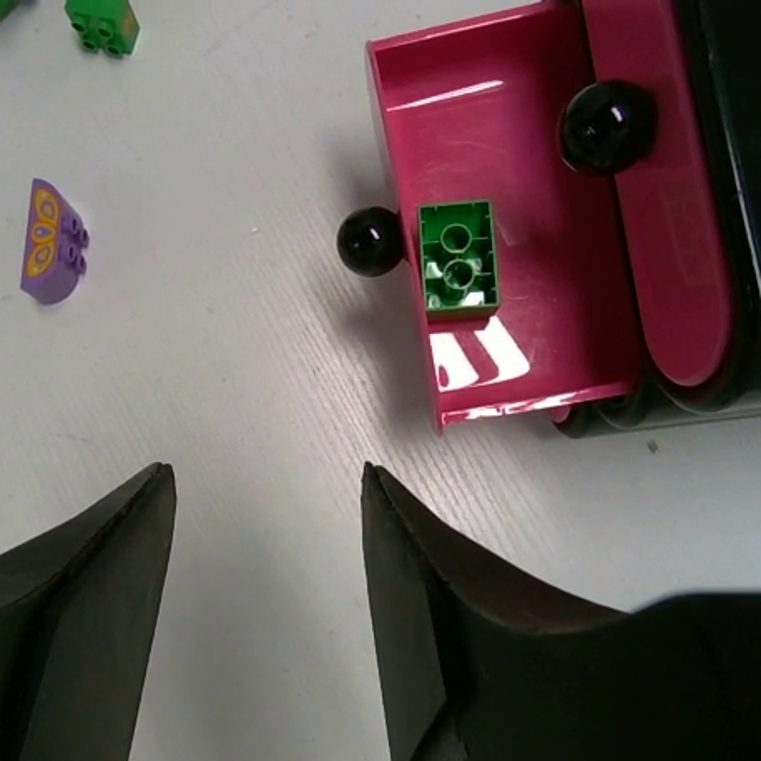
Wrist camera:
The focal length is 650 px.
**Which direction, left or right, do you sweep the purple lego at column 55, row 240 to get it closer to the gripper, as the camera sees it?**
Right

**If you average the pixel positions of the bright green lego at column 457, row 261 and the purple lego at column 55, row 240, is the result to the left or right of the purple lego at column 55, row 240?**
Right

